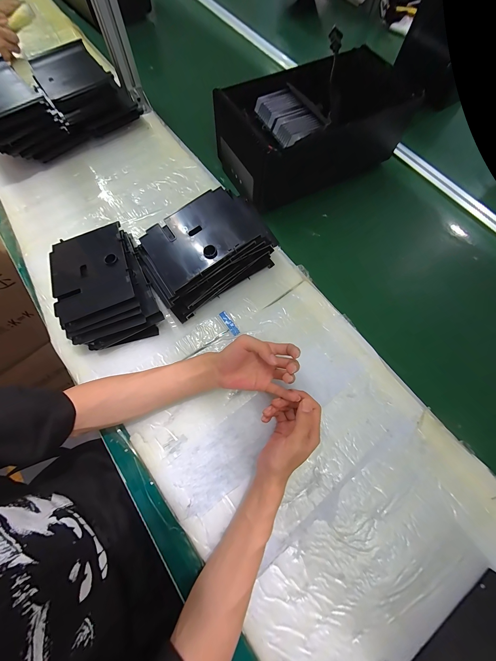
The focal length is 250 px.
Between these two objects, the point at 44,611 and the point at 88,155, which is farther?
the point at 88,155

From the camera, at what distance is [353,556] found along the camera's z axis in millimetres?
324

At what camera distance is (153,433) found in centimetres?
37.3

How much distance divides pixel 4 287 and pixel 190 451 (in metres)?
0.55

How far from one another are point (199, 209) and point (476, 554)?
2.074 ft

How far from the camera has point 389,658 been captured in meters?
0.29

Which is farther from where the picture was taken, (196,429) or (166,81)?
(166,81)

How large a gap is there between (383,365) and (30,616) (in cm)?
48.3

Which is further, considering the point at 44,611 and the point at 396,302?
the point at 396,302

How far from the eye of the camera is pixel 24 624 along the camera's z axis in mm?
190

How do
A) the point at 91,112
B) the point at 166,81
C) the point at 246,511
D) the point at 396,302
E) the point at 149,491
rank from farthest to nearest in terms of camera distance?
1. the point at 166,81
2. the point at 396,302
3. the point at 91,112
4. the point at 149,491
5. the point at 246,511

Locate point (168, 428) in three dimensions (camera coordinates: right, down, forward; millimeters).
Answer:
(-122, 150, 376)

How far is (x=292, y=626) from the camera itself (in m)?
0.30

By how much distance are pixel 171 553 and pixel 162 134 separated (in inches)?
31.93

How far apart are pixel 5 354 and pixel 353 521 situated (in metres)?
0.89

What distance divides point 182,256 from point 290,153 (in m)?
0.26

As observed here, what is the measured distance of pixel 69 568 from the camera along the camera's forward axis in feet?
0.83

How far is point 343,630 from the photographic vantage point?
0.30 meters

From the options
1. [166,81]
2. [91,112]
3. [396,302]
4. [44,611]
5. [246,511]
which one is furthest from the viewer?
[166,81]

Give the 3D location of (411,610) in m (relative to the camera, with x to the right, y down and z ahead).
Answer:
(0.204, 0.350, 0.307)

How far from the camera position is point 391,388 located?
1.295 ft

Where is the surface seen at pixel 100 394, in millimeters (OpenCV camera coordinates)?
(-203, 88, 337)

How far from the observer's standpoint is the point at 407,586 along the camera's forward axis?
314mm
